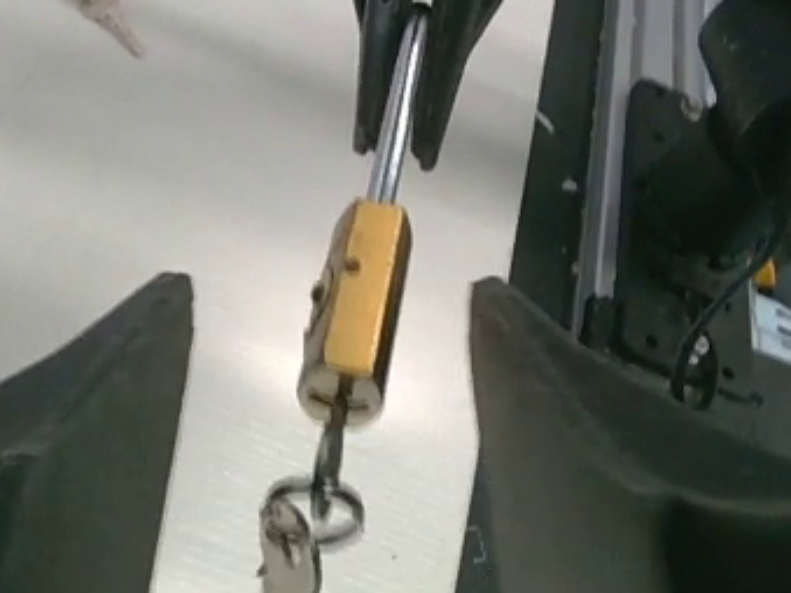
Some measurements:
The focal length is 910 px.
The lateral move that lines the hand up with the key at pixel (288, 547) is 0.2 inches to the left.
The camera sees the key at pixel (288, 547) at a depth of 4.9 inches.
